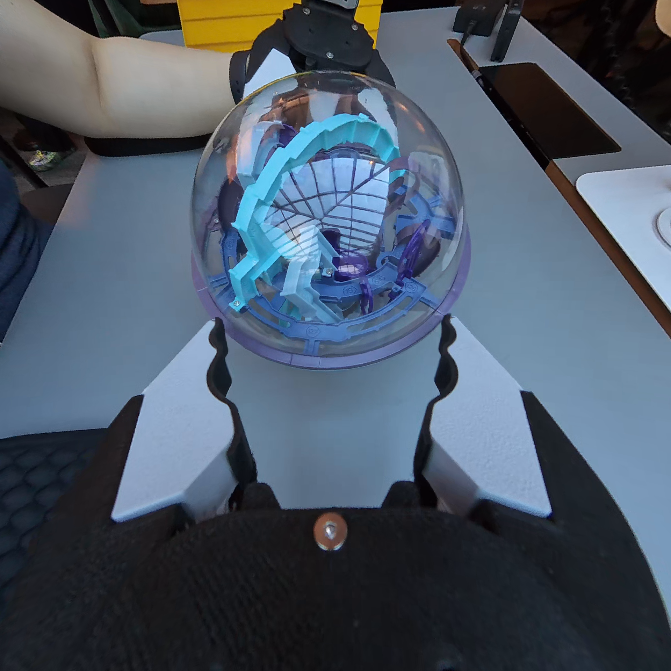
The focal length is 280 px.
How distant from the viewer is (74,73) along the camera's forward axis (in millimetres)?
313

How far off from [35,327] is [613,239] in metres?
0.579

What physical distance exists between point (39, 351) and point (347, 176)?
1.009 ft

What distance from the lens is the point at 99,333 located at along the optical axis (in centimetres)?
25.8

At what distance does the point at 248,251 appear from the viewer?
13.2cm

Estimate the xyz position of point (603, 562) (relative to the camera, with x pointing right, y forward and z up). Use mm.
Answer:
(47, 49, -40)

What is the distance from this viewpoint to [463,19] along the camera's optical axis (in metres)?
0.522

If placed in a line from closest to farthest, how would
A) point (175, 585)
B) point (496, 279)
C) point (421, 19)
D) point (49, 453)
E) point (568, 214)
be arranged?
point (175, 585) < point (49, 453) < point (496, 279) < point (568, 214) < point (421, 19)

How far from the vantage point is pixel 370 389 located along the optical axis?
0.228 m

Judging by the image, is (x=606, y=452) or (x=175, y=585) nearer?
(x=175, y=585)

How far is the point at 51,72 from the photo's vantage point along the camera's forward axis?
302 mm

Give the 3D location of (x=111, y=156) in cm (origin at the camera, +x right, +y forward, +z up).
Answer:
(-30.3, 38.1, 24.2)

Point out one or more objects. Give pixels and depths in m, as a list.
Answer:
- bare forearm (109, 83): 0.327 m
- yellow box (225, 25): 0.399 m

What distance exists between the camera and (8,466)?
0.190 meters

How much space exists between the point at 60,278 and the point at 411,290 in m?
0.354

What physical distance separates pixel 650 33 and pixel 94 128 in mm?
3572

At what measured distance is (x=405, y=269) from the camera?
137 mm

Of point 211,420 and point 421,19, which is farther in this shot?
point 421,19
